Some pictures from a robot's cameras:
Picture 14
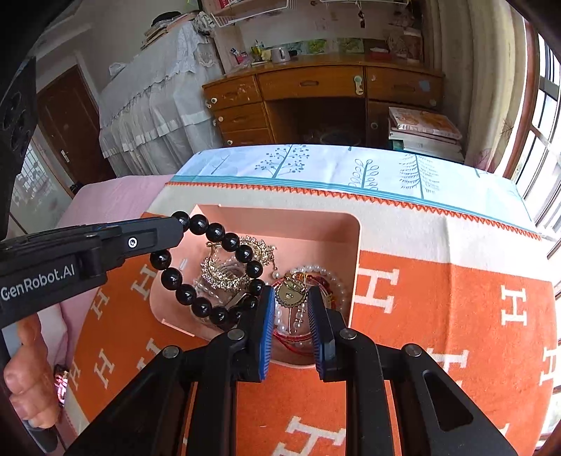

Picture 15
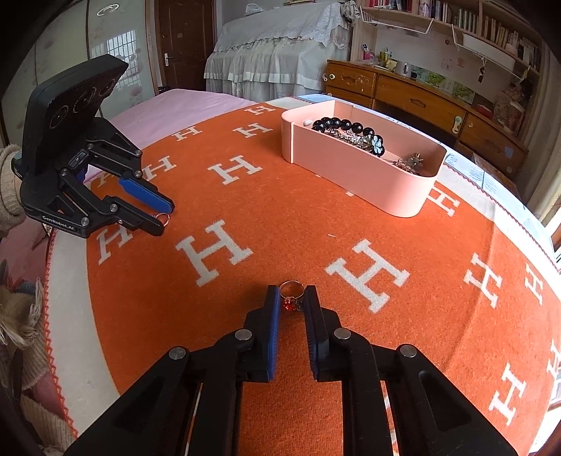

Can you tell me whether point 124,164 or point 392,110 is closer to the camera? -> Point 124,164.
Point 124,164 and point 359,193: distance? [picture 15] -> About 22.4 centimeters.
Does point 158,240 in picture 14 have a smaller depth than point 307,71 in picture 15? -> Yes.
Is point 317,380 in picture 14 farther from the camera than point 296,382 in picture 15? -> Yes.
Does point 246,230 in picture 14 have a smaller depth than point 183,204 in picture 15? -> No.
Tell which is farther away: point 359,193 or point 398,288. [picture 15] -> Point 359,193.
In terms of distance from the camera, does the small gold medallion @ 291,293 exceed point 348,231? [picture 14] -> No.
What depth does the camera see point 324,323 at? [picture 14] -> About 8.6 centimeters.
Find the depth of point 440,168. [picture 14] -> About 25.9 centimeters.
